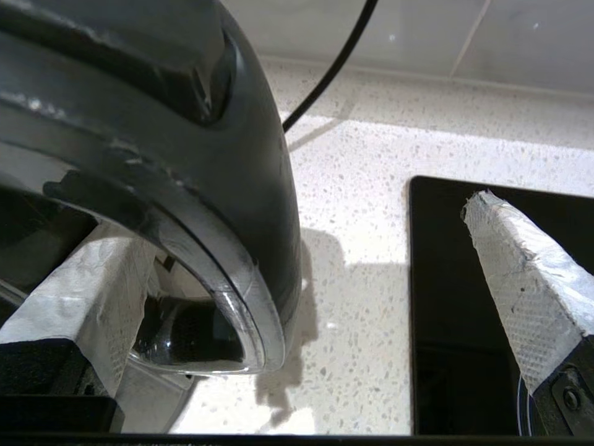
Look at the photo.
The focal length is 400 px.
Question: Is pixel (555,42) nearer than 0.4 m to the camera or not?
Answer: Yes

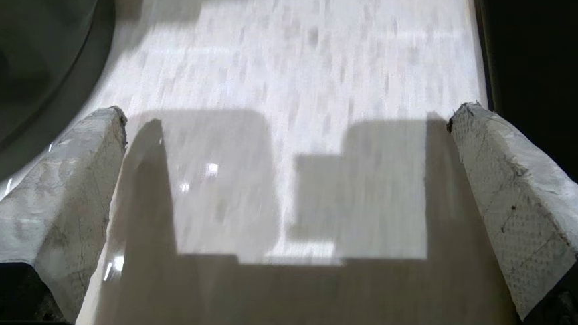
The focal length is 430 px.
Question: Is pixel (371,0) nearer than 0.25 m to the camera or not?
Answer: Yes

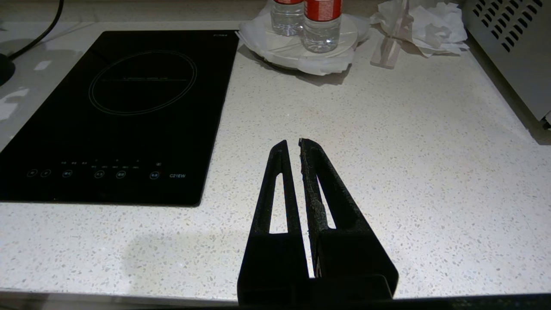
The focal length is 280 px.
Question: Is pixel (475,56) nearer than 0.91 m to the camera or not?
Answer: Yes

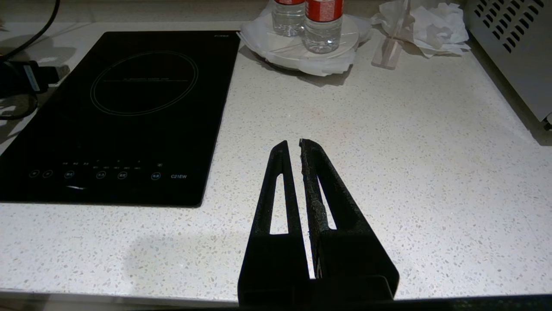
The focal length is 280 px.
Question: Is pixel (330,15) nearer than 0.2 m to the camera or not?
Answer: No

